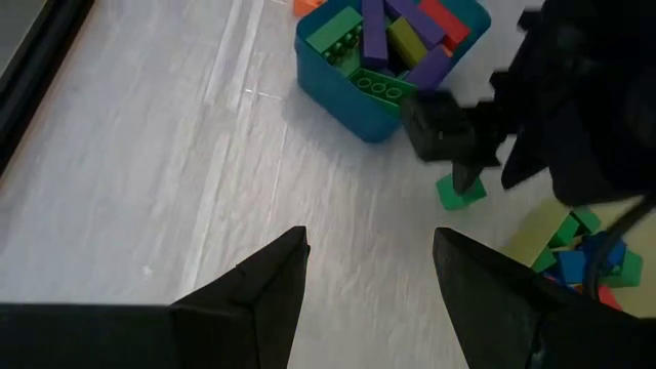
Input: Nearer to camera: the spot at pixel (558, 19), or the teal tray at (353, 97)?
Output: The nearer one is the spot at pixel (558, 19).
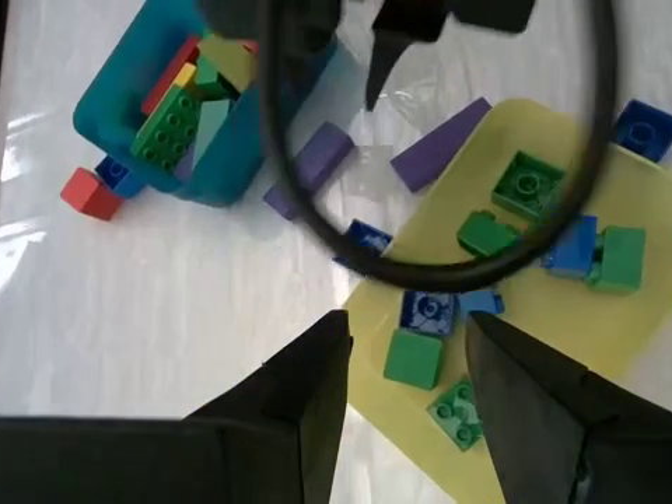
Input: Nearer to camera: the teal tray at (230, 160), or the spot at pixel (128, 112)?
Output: The nearer one is the teal tray at (230, 160).
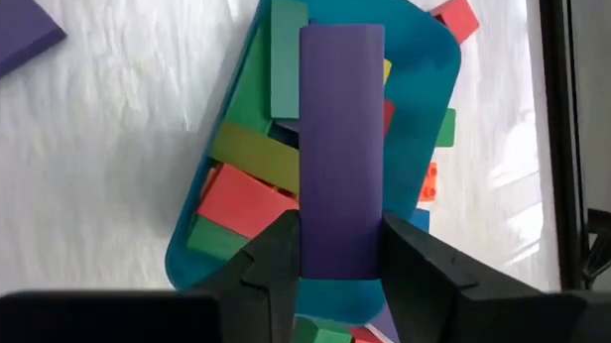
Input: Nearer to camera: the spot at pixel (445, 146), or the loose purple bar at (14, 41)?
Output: The nearer one is the loose purple bar at (14, 41).
